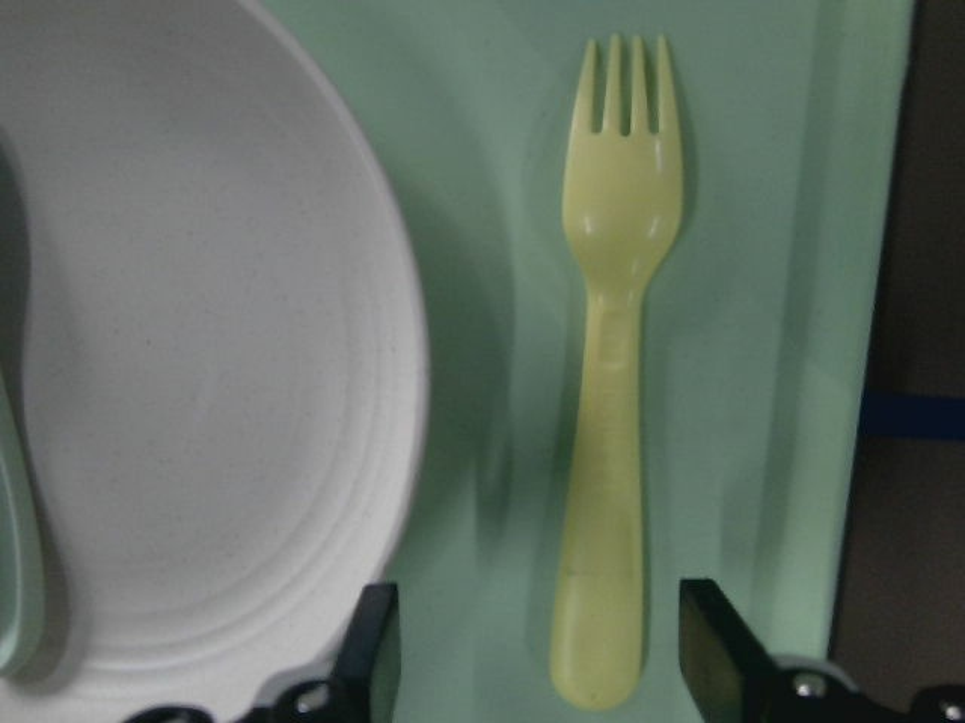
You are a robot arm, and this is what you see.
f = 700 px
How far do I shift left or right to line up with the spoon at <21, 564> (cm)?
Left 13.4 cm.
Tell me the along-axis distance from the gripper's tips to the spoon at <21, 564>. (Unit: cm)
2.2 cm.
